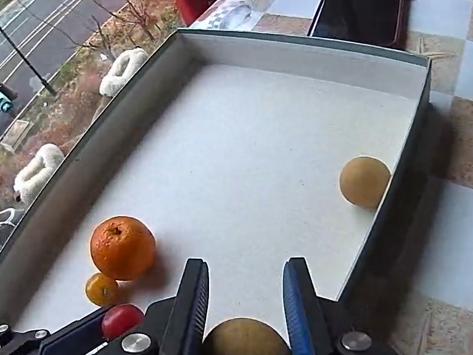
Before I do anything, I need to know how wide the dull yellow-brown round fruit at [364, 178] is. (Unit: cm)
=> 2.4 cm
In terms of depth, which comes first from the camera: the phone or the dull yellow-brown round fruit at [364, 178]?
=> the dull yellow-brown round fruit
